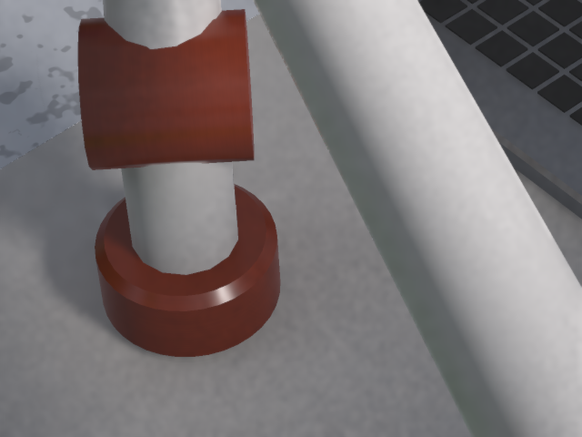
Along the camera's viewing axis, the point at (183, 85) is 685 millimetres out.
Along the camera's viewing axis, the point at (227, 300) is 749 millimetres out.
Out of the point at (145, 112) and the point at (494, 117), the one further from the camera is the point at (494, 117).
